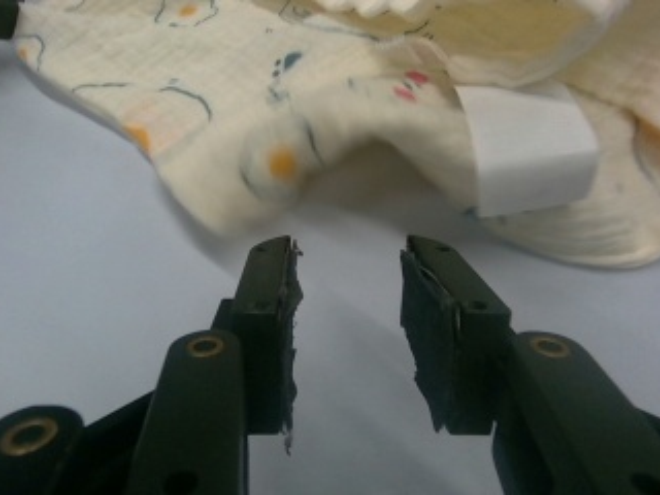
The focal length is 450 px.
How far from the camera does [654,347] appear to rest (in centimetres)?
12.8

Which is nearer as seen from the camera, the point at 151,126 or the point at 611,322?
the point at 611,322

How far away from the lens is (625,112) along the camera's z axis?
164 mm

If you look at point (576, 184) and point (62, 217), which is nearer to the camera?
point (576, 184)

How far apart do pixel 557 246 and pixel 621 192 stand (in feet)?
0.10

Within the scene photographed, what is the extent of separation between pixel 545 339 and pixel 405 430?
0.220 ft

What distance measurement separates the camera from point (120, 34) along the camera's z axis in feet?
0.74

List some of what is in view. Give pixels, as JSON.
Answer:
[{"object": "cloth", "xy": [287, 124]}]

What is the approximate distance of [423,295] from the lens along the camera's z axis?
0.285ft

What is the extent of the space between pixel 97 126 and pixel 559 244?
0.639ft

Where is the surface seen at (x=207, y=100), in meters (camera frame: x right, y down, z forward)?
(-0.054, -0.065, 0.196)

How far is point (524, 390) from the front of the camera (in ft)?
0.21

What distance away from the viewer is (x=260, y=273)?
8.8 centimetres

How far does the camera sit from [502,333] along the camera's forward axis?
74mm

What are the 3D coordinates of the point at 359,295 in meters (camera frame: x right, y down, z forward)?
(0.010, 0.016, 0.147)

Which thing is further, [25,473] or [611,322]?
[611,322]

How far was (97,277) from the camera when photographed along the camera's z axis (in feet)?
0.53

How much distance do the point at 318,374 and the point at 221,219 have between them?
0.221 feet
